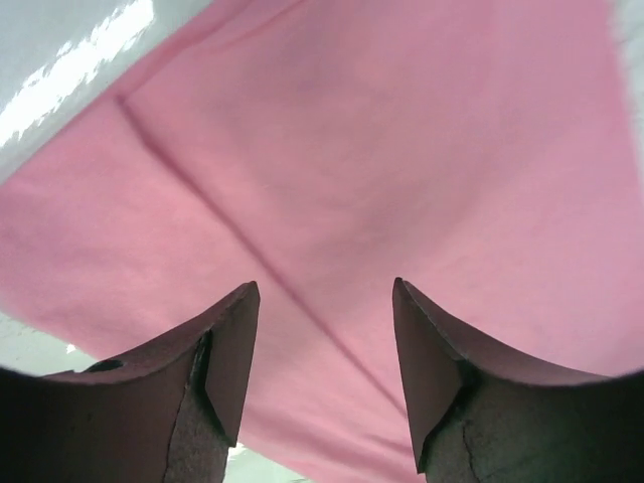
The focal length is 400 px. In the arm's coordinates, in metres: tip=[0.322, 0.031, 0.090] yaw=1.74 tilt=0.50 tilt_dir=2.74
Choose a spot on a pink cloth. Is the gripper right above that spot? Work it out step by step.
Pink cloth: at (318, 151)
Going straight down, the gripper lands at: (281, 211)
Error right in the picture: about 0.022 m
Error up in the picture: about 0.033 m
Picture right, in the arm's axes = (cos(yaw), sin(yaw)) = (cos(1.74), sin(1.74)) = (-0.168, 0.986)
Picture up, in the arm's axes = (-sin(yaw), cos(yaw)) = (-0.986, -0.168)
Move = error right * picture right + error up * picture up = 0.022 * (-0.168, 0.986) + 0.033 * (-0.986, -0.168) = (-0.036, 0.016) m
New position = tip + move = (0.322, 0.031) + (-0.036, 0.016) = (0.286, 0.047) m
Distance to move = sqrt((-0.036)^2 + 0.016^2) = 0.039 m
Lined up (within 0.02 m)? 0.039 >= 0.02, so no
